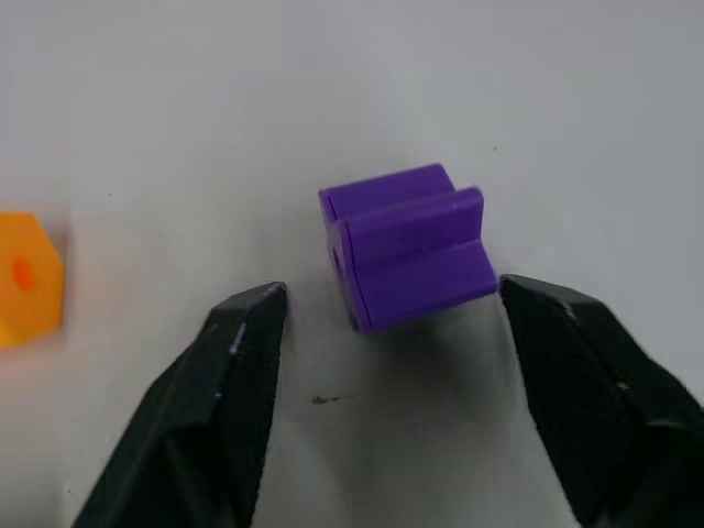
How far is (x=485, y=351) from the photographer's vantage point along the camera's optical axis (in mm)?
103

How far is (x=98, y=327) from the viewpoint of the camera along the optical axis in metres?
0.10

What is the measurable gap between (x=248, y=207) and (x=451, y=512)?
87 millimetres

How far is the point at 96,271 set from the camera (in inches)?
4.27

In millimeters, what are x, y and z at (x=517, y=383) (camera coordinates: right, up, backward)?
(38, -28, -99)

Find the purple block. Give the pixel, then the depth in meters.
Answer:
[407, 259], 0.091 meters

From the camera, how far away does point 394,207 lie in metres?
0.09

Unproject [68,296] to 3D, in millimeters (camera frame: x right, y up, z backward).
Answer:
(-70, -9, -106)

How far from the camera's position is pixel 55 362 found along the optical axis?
9.8 centimetres

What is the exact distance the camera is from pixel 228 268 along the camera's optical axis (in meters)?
0.11

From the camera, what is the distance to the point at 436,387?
0.323ft

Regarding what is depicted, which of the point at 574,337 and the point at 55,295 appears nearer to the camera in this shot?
the point at 574,337

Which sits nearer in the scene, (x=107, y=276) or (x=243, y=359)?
(x=243, y=359)

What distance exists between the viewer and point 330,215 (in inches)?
3.80

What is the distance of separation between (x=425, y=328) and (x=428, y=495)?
36mm

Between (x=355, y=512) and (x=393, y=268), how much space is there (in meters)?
0.05

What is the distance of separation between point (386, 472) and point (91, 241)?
3.67 inches
